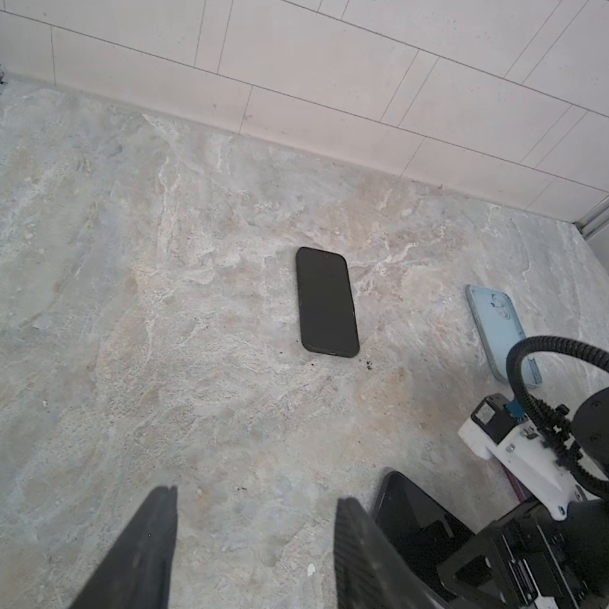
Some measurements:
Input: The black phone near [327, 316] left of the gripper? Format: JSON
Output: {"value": false}
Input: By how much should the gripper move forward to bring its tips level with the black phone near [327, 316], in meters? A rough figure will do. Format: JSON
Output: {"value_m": 0.37}
